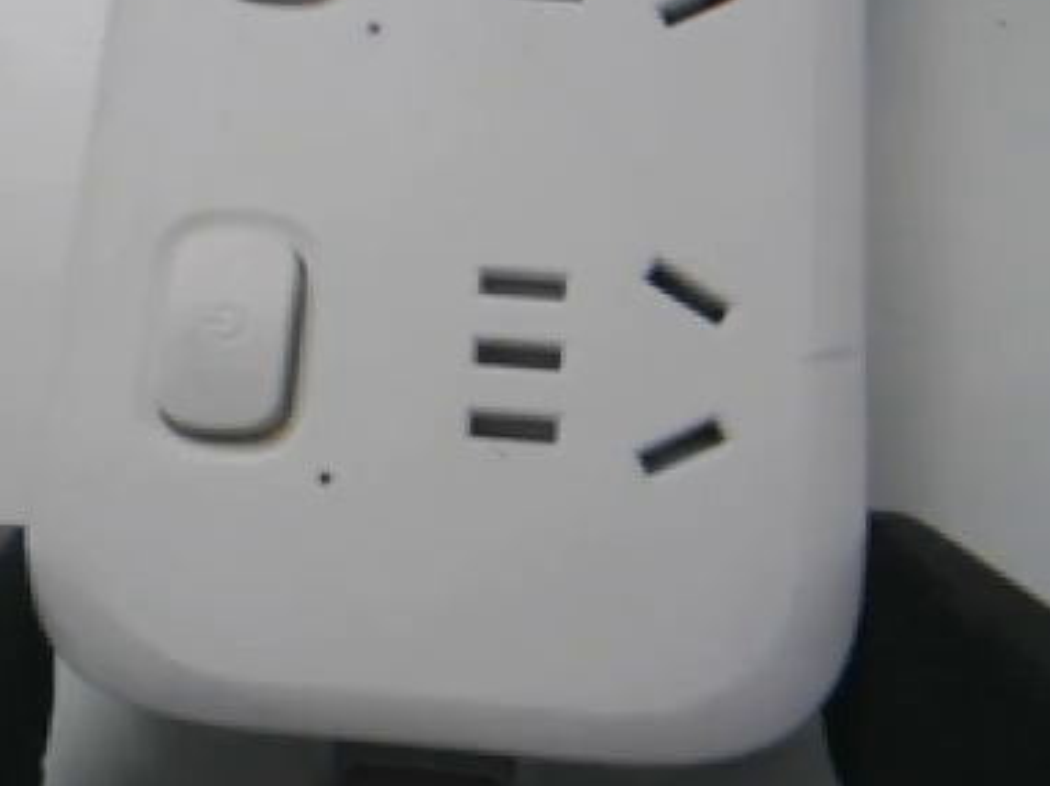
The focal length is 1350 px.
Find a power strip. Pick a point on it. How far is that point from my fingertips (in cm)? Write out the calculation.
Where the fingertips would meet: pixel (447, 672), depth ≈ 12.0 cm
Power strip: pixel (454, 427), depth ≈ 10.6 cm
Forward = object depth − fingertip depth = 10.6 − 12.0 = -1.4 cm
Right of the fingertips ≈ 0.0 cm
Down from the fingertips ≈ -2.3 cm
Straight-line distance = √(forward² + right² + down²) = √((-1.4)² + 0.0² + (-2.3)²) = 2.7 cm
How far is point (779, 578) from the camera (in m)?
0.10
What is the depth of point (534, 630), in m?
0.10
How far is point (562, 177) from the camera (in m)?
0.11
